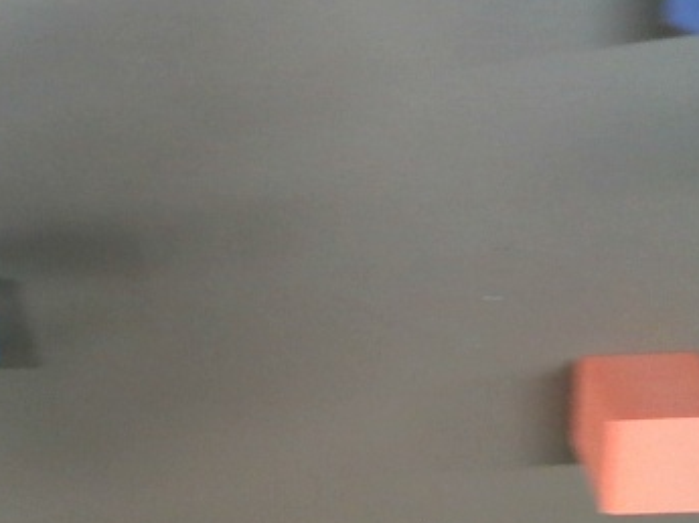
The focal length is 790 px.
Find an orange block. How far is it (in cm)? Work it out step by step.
Location: (663, 430)
Edges: (659, 355), (664, 511)
Size in the image = √((664 − 659)² + (511 − 355)²) = 156 px
True size ≈ 8.2 cm
Distance from the camera = focal length × true size ÷ size in the image = 790 × 8.2 ÷ 156 = 41.5 cm
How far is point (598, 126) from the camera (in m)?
0.38
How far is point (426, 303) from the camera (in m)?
0.43
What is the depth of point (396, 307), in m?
0.44
